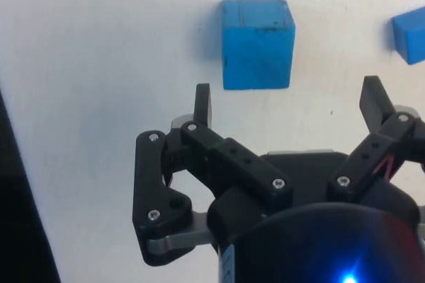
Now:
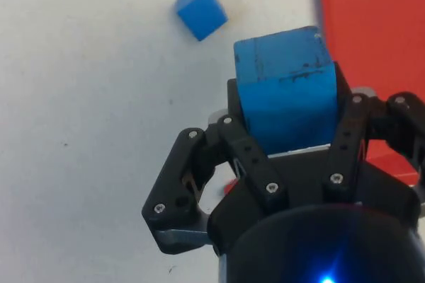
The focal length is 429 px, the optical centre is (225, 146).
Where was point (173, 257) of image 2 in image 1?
hidden
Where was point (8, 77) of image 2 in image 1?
[188, 49]
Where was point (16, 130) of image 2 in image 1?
[166, 103]
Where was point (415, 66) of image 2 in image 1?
out of view
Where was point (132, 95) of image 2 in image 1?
[298, 97]
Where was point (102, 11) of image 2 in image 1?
[316, 9]
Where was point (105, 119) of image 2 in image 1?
[259, 112]
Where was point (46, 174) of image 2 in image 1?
hidden
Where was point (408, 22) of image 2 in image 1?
out of view
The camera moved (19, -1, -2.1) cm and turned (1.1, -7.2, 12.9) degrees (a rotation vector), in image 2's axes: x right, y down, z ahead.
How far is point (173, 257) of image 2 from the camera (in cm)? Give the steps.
Same point in image 1: hidden, so can't triangulate
Depth by eye: about 53.9 cm
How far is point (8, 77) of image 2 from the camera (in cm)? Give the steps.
Same point in image 1: (188, 49)
Lens distortion: small
Corrected for the turn = (188, 49) rotated by (-1.1, 7.2, -12.9) degrees = (222, 63)
Disparity in x = 222 - 8 = 214 px
Pixels from centre = 222 - 225 = -3 px
Depth = (focal length * move right - pixels from centre * move ahead) / disparity = (429 * 19 - (-3) * (-2.1)) / 214 = (8151 - 6.3) / 214 = 8144.7 / 214 = 38.1 cm
